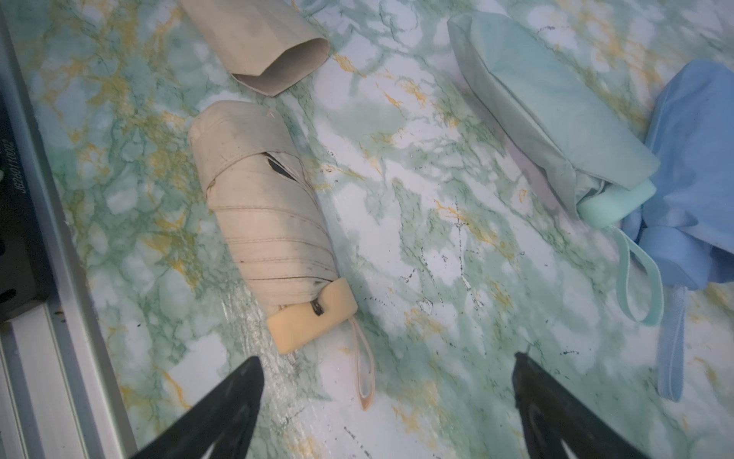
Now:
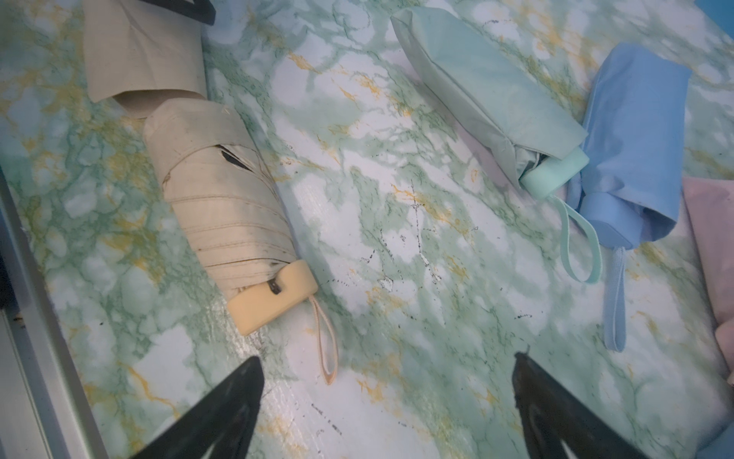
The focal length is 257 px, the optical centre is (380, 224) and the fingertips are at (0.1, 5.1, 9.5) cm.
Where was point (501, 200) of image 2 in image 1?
[550, 224]
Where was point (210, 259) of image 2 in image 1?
[252, 273]
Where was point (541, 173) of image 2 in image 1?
[603, 201]
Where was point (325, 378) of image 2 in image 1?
[360, 402]
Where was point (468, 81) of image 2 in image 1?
[528, 96]
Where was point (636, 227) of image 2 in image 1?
[704, 267]
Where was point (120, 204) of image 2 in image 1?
[160, 203]
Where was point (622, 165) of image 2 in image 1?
[696, 199]
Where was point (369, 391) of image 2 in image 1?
[403, 419]
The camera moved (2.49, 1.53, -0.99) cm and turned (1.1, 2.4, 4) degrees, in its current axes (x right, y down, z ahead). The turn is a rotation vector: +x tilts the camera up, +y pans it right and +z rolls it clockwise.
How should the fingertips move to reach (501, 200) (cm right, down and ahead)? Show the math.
In image 1: (550, 224)
Lens distortion: small
Without the rotation = (550, 224) rotated by (-1.1, -2.4, -4) degrees = (535, 218)
Parallax in x = 535 - 501 = 34 px
Pixels from centre = 535 - 380 = 155 px
Depth = (focal length * move right - pixels from centre * move ahead) / parallax = (257 * 2.49 - 155 * (-0.99)) / 34 = (639.93 - (-153.45)) / 34 = 793.38 / 34 = 23.3 cm
Right of the camera: about 10.9 cm
Down from the camera: about -2.0 cm
Offset = (right, down, depth) - fingertips = (10.9, -2.0, 23.3) - (0.1, 5.1, 9.5) = (10.8, -7.1, 13.8) cm
Between the fingers? no
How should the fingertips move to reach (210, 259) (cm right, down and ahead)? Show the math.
In image 1: (252, 273)
Lens distortion: small
Without the rotation = (252, 273) rotated by (-1.1, -2.4, -4) degrees = (242, 289)
Parallax in x = 242 - 210 = 32 px
Pixels from centre = 242 - 380 = -138 px
Depth = (focal length * move right - pixels from centre * move ahead) / parallax = (257 * 2.49 - (-138) * (-0.99)) / 32 = (639.93 - 136.62) / 32 = 503.31 / 32 = 15.7 cm
Right of the camera: about -10.5 cm
Down from the camera: about 2.0 cm
Offset = (right, down, depth) - fingertips = (-10.5, 2.0, 15.7) - (0.1, 5.1, 9.5) = (-10.6, -3.1, 6.2) cm
Between the fingers? no
